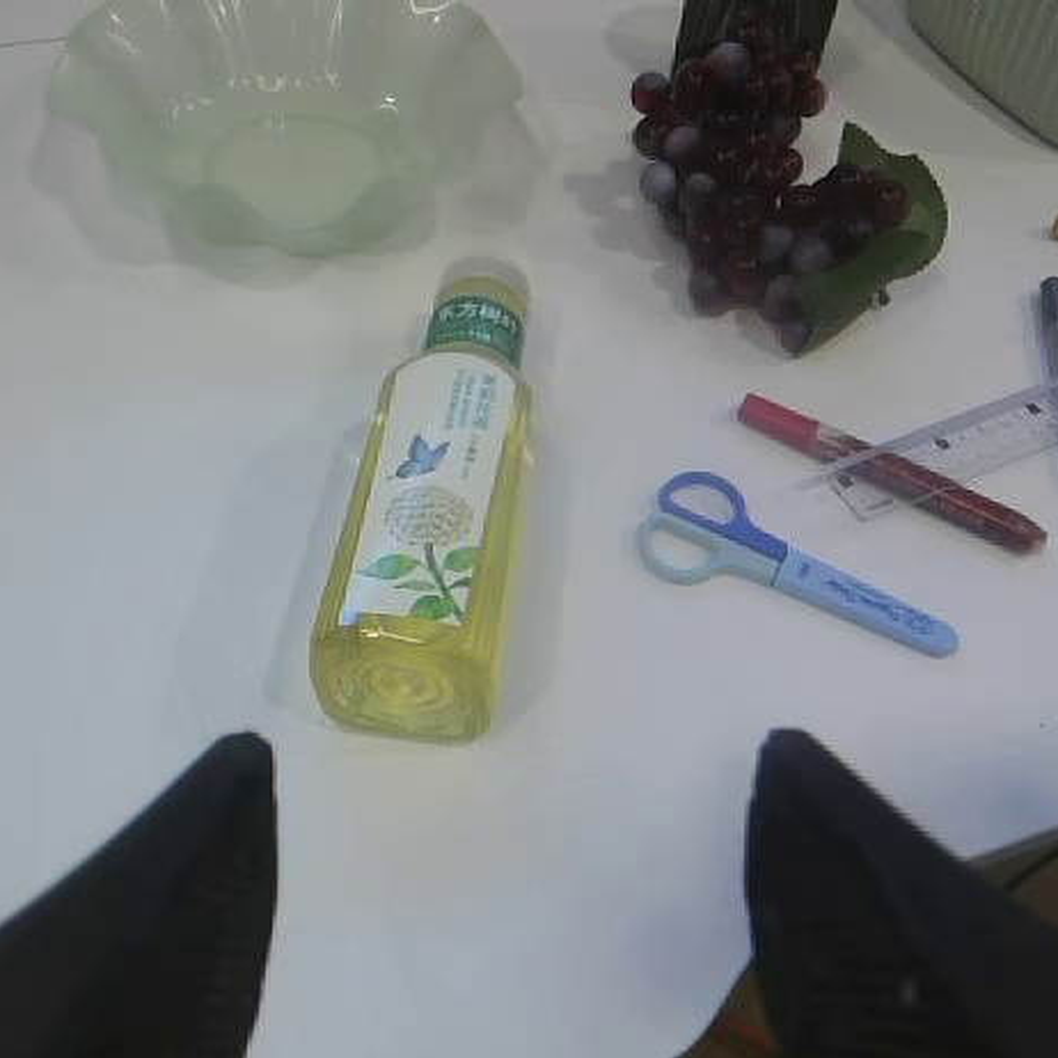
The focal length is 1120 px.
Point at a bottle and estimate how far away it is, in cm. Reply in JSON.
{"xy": [422, 582], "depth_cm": 35.0}
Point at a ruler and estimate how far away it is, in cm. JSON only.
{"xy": [981, 440], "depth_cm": 47.1}
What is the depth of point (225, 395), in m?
0.481
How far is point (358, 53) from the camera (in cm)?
60.8
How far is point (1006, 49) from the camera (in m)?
0.633
